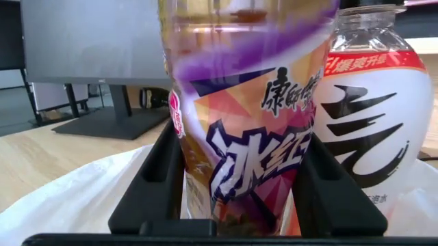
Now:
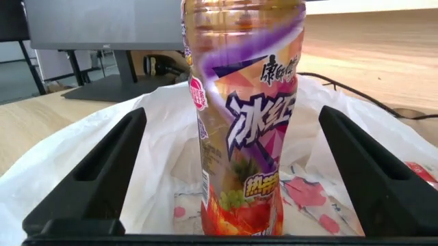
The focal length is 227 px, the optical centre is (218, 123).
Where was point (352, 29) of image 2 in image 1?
hidden
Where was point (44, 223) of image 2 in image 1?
on the gripper
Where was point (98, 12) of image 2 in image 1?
[95, 49]
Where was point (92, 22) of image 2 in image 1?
[88, 58]
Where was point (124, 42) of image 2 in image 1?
[119, 78]
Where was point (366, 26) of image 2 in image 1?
hidden
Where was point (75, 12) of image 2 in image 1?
[73, 48]
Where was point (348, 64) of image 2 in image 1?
hidden
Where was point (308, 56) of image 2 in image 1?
hidden
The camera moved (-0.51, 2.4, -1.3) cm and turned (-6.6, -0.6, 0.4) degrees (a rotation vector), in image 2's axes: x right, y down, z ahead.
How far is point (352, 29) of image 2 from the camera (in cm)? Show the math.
Same point in image 1: hidden, so can't triangulate
Depth ≈ 36.9 cm
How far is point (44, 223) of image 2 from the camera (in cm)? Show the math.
Same point in image 1: it moves with the camera, so can't triangulate
Depth ≈ 6.0 cm
